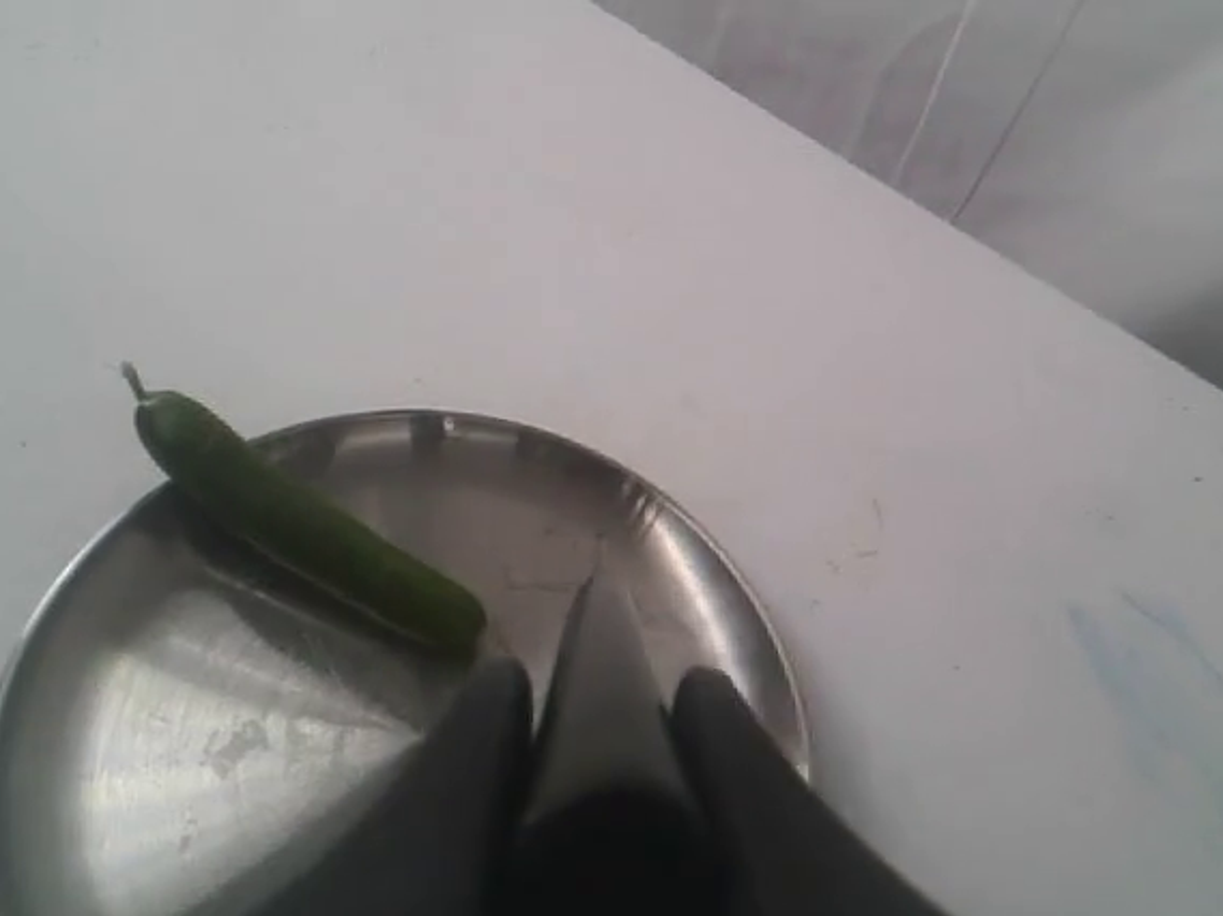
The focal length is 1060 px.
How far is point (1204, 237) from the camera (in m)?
0.542
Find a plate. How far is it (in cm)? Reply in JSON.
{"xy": [196, 721], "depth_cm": 35.7}
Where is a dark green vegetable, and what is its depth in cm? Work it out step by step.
Location: (282, 517)
Endpoints: (136, 412), (474, 649)
Size in pixels = √((474 - 136)² + (649 - 412)²) = 413 px
Actual size ≈ 14.8 cm
Distance = focal length × actual size / size in pixels = 1060 × 14.8 / 413 = 38.0 cm
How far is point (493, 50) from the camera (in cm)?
63.5
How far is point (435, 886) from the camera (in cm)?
7.8
